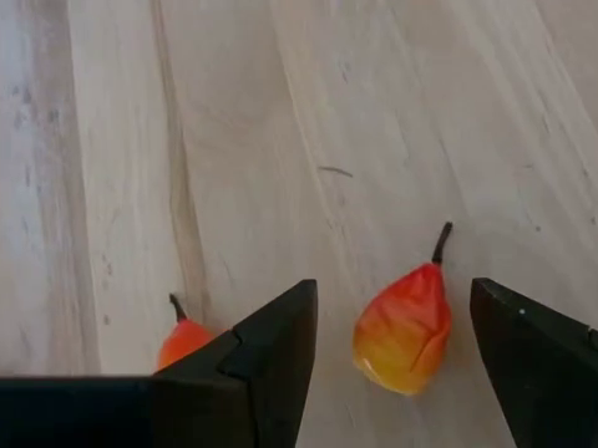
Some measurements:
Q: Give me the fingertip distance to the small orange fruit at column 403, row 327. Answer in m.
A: 0.010m
